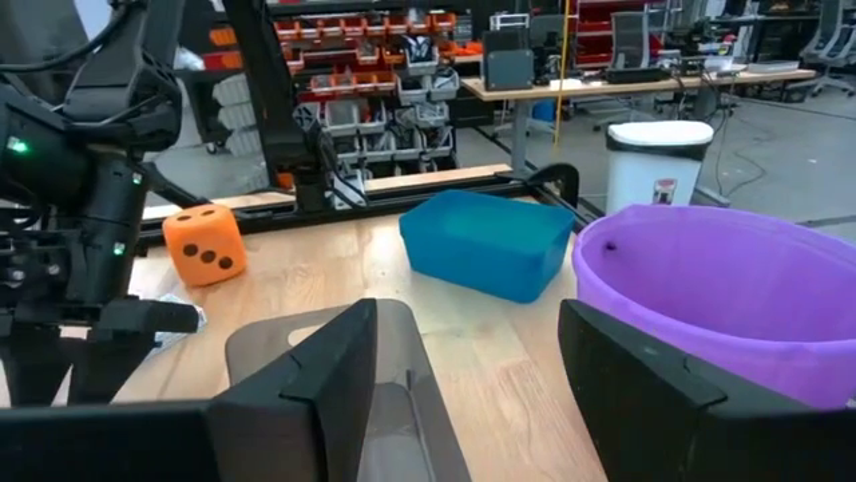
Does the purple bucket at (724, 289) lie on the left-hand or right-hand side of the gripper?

Right

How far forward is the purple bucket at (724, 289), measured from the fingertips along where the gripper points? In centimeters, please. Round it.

21 cm

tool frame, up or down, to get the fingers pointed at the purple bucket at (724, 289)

Down

